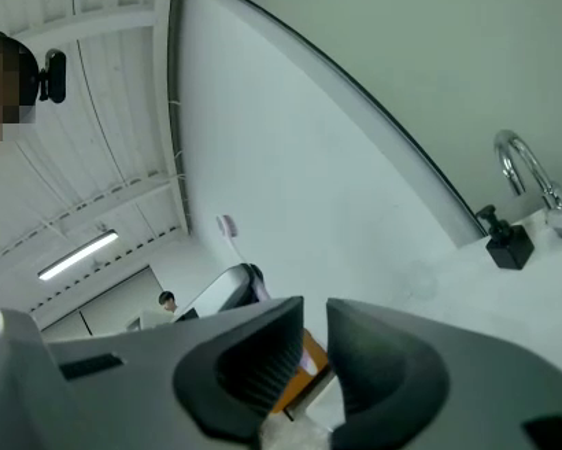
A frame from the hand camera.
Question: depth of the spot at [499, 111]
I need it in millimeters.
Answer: It's about 299 mm away.

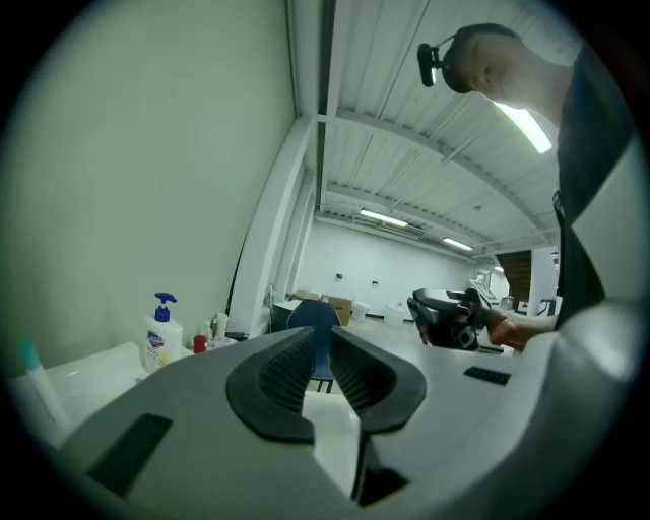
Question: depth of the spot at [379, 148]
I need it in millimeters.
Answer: It's about 1781 mm away.

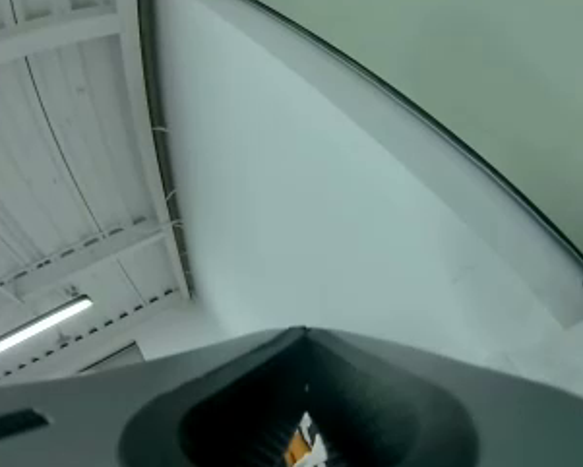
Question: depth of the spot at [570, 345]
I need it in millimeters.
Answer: It's about 361 mm away.

